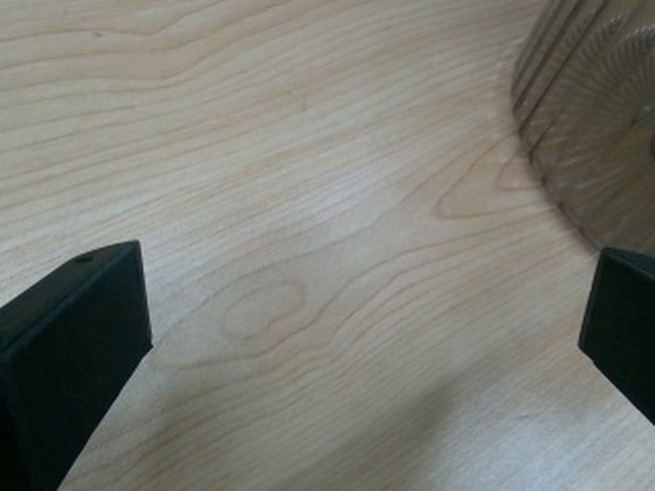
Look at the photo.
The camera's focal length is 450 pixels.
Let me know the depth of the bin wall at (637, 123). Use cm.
12.8

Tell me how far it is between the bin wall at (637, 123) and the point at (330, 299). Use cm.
10.2

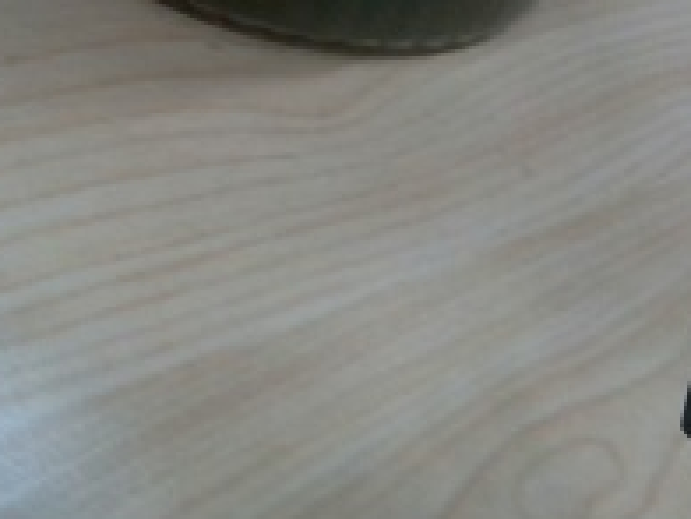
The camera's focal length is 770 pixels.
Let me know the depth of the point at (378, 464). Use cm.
13.0

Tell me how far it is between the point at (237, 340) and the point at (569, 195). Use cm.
9.5

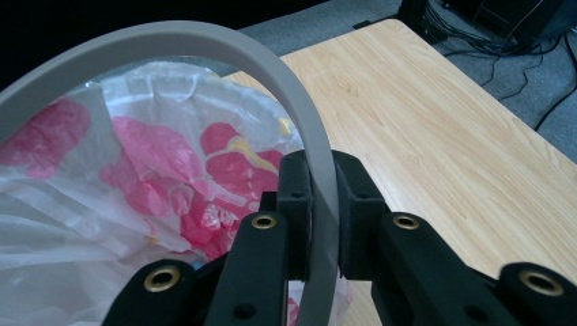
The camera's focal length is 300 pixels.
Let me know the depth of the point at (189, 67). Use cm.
17.8

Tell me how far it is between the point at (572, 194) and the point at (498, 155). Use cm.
9.6

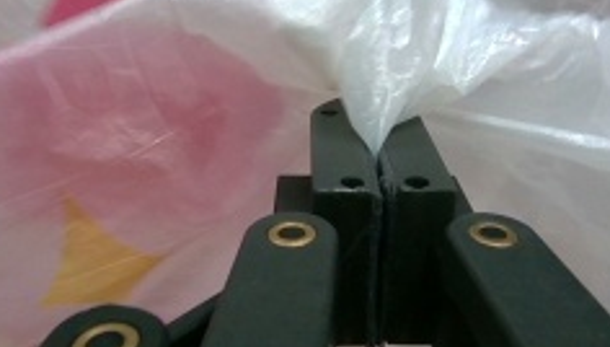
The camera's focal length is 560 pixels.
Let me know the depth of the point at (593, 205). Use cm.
15.0

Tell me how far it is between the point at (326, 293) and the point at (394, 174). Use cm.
2.8

